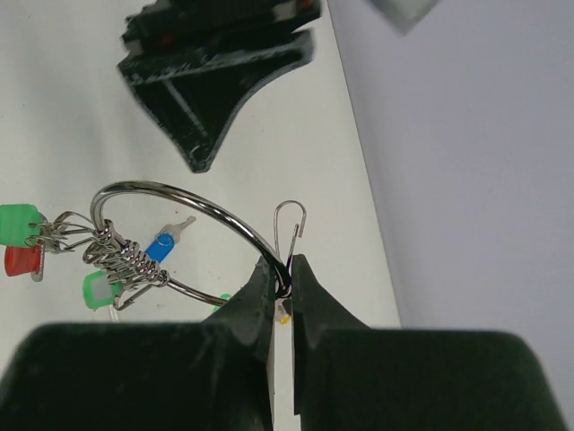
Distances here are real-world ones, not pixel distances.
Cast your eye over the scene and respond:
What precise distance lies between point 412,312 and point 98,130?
2.286 ft

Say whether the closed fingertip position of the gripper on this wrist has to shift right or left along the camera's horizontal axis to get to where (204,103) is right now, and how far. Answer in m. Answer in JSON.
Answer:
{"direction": "left", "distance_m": 0.046}

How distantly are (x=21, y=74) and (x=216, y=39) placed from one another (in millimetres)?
284

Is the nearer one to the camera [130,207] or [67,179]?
[67,179]

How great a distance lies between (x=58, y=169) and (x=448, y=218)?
65.1 cm

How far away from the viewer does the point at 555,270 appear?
1.917 ft

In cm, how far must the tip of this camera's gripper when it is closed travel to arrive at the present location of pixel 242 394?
10.0

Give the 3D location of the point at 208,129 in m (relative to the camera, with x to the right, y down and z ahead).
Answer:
(-0.049, -0.054, 0.212)

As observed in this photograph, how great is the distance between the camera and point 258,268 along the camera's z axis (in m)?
0.120

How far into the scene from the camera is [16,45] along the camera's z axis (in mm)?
340

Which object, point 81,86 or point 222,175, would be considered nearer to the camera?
point 81,86

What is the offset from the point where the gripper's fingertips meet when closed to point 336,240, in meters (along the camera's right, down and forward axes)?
(0.092, 0.024, 0.504)

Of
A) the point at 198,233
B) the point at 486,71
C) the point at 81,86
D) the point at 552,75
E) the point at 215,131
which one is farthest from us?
the point at 486,71

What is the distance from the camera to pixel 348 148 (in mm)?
737

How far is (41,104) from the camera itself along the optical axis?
0.346 metres

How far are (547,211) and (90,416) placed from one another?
0.713 meters

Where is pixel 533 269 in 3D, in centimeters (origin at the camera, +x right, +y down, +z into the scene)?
(43.0, 9.1, 60.6)

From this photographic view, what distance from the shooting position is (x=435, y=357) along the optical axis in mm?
32

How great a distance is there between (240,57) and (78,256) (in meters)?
0.283

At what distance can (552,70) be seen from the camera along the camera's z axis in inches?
21.51

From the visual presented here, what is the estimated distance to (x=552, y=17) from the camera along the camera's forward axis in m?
0.537

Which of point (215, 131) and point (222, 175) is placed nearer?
point (215, 131)

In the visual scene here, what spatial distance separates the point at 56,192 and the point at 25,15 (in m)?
0.182

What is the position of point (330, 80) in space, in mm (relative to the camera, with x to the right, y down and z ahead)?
(89, -290, 734)

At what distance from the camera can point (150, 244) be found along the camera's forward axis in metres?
0.401

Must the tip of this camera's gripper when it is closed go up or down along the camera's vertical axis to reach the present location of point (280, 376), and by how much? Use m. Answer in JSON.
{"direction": "down", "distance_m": 0.211}

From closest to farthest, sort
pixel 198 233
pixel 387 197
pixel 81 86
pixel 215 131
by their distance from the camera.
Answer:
pixel 215 131 → pixel 81 86 → pixel 198 233 → pixel 387 197
